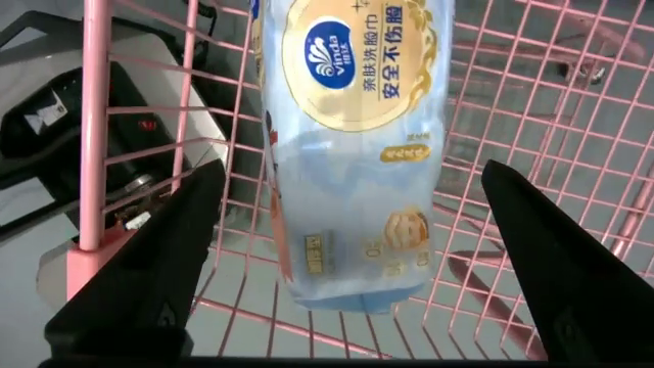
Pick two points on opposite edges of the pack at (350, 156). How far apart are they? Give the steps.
Physical size ≈ 7.8 cm
Edges: (266, 156), (441, 156)
Size in the image = 441 - 266 = 175 px
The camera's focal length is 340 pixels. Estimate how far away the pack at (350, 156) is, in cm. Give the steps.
Distance = focal length · physical size / size in the image = 340 · 7.8 / 175 = 15.2 cm
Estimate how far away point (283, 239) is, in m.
0.160
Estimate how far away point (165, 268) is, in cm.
8.5
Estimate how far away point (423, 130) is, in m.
0.144
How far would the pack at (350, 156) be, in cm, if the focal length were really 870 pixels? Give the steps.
Distance = focal length · physical size / size in the image = 870 · 7.8 / 175 = 38.8 cm
